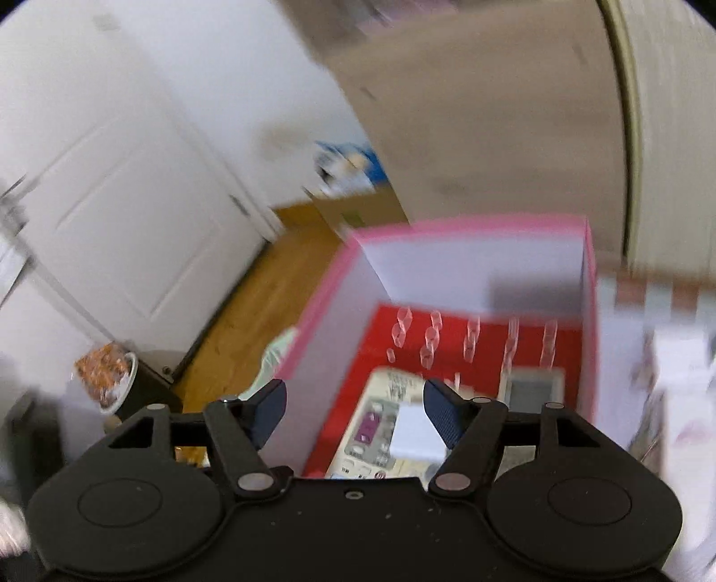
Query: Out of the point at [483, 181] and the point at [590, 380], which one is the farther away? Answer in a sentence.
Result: The point at [483, 181] is deeper.
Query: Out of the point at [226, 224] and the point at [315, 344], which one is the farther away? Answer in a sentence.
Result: The point at [226, 224] is deeper.
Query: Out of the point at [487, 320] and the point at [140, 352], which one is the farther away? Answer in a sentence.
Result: The point at [140, 352] is deeper.
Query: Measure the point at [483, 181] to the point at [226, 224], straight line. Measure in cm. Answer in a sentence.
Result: It's about 112.5 cm.
